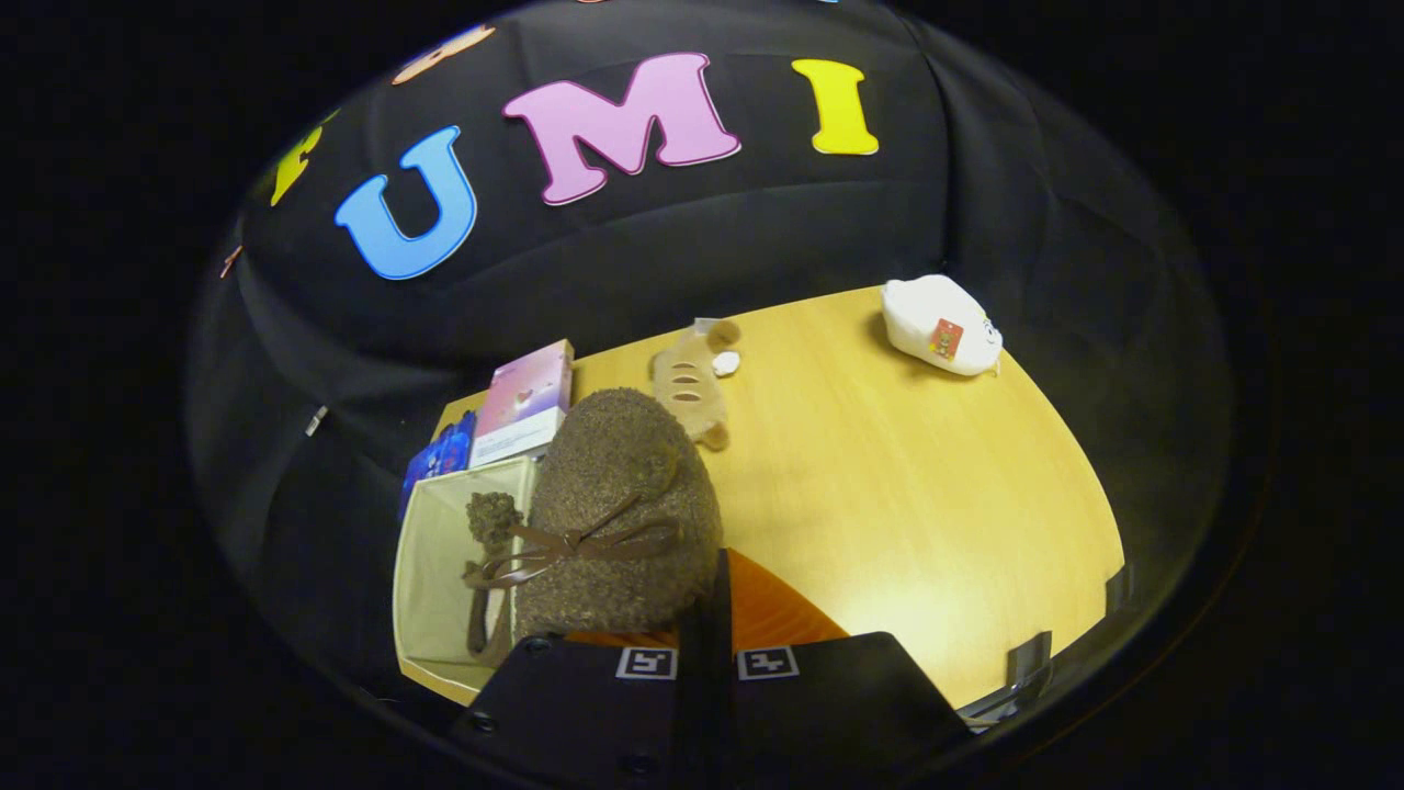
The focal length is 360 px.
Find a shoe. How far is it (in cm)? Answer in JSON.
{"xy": [620, 516], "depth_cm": 11.7}
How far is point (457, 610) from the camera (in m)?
0.288
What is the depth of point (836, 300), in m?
0.632
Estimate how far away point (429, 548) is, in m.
0.296
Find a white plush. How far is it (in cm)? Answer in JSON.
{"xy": [943, 324], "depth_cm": 37.4}
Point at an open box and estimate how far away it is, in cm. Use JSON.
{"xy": [439, 571], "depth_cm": 29.3}
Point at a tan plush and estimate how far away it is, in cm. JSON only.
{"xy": [691, 384], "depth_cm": 46.4}
